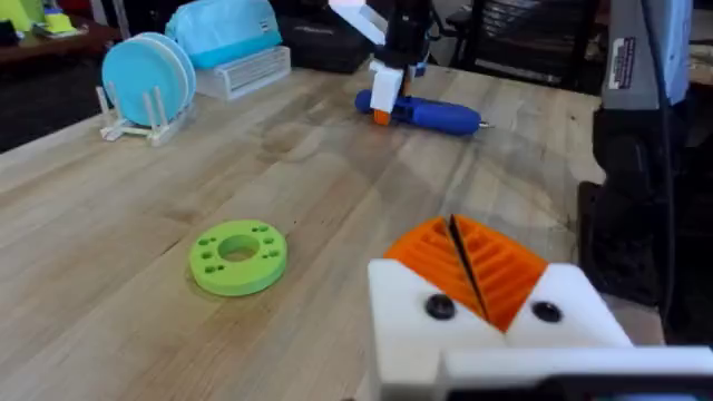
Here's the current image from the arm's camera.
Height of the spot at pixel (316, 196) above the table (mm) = 0
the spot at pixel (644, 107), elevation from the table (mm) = 161
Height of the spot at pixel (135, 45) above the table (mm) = 120
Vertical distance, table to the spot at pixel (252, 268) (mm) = 20
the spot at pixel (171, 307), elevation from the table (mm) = 0
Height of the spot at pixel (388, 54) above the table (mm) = 118
